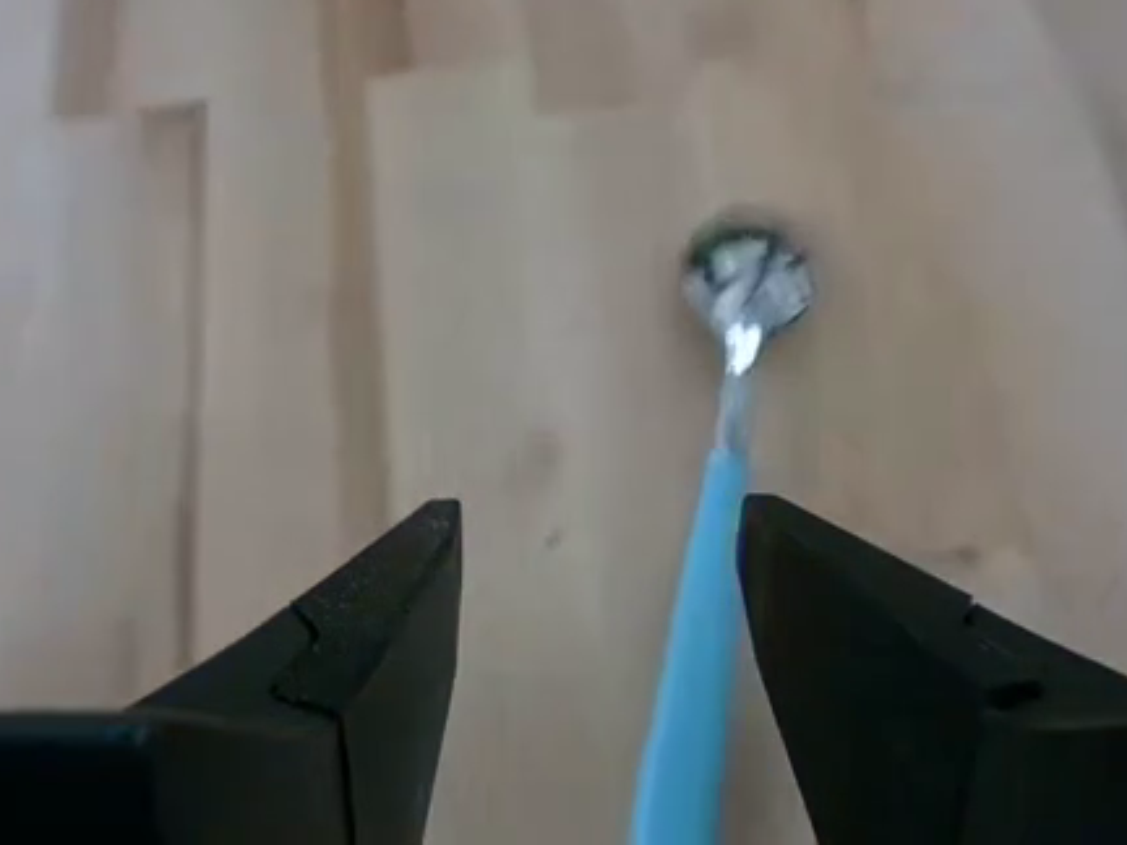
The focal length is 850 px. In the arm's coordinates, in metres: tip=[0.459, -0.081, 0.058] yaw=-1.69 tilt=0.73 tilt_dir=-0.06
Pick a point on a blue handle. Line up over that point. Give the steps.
Blue handle: pixel (687, 663)
Where the gripper would land: (593, 602)
Offset right in the image ~ 0.019 m
Offset up in the image ~ -0.013 m
Image right, in the arm's axes = (cos(yaw), sin(yaw)) = (cos(-1.69), sin(-1.69)) = (-0.119, -0.993)
Image up, in the arm's axes = (-sin(yaw), cos(yaw)) = (0.993, -0.119)
Move = offset right * image right + offset up * image up = 0.019 * (-0.119, -0.993) + (-0.013) * (0.993, -0.119) = (-0.015, -0.017) m
New position = tip + move = (0.459, -0.081) + (-0.015, -0.017) = (0.444, -0.098) m
Length of the move = sqrt((-0.015)**2 + (-0.017)**2) = 0.023 m
Already lined up (within 0.02 m)? 0.023 >= 0.02, so no
